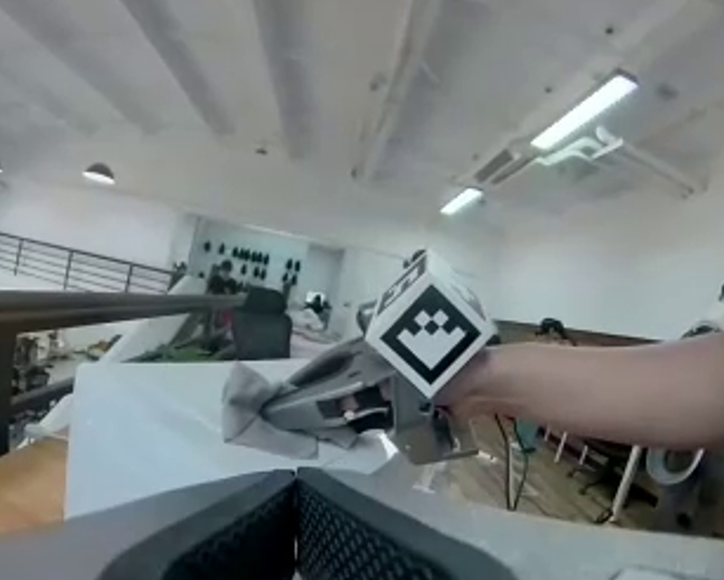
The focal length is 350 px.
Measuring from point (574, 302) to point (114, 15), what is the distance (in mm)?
6115

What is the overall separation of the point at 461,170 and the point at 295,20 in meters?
3.27

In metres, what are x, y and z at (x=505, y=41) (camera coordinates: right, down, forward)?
(1.267, -2.055, 2.630)

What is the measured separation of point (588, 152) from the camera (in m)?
2.80

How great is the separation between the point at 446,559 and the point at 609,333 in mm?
4623

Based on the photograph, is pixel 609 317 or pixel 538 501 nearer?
pixel 538 501

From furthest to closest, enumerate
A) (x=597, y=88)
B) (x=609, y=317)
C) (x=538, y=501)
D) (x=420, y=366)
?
(x=609, y=317) → (x=538, y=501) → (x=597, y=88) → (x=420, y=366)

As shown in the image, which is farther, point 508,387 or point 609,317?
point 609,317

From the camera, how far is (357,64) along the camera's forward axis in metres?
3.32

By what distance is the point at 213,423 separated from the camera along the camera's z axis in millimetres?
291

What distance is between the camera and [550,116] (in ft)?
10.77

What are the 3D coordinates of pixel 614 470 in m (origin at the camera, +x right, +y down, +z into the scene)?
(2.417, 1.654, 2.913)

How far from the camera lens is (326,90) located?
3838mm

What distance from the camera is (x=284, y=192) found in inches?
196.81

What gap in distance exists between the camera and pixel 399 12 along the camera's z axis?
2534 millimetres

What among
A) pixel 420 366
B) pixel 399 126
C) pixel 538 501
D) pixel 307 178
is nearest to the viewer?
pixel 420 366

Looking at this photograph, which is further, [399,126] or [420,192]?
[420,192]

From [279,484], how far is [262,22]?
3.71 m

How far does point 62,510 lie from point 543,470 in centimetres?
384.0

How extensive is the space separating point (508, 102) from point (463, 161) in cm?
150.0

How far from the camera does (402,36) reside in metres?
2.68

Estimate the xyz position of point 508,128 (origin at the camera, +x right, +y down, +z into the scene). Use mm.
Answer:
(1725, -1841, 3905)

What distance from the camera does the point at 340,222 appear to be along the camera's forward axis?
5148 mm
